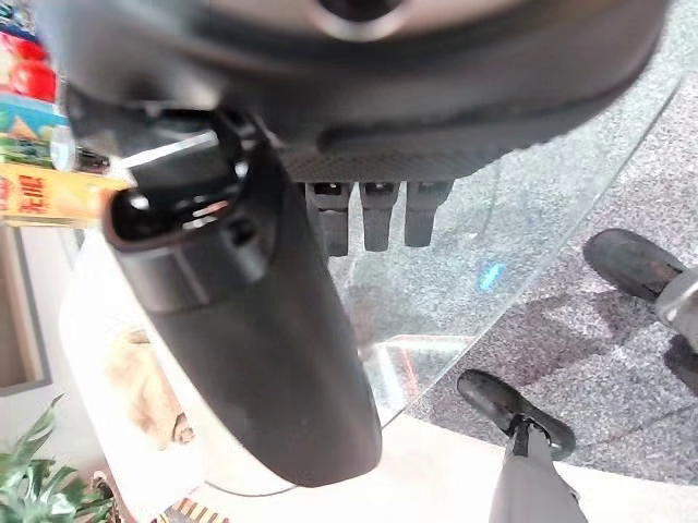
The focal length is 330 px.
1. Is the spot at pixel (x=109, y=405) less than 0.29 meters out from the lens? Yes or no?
No.
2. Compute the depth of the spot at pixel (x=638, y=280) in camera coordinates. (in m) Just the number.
0.490
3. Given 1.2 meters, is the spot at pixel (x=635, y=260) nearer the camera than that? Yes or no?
Yes.
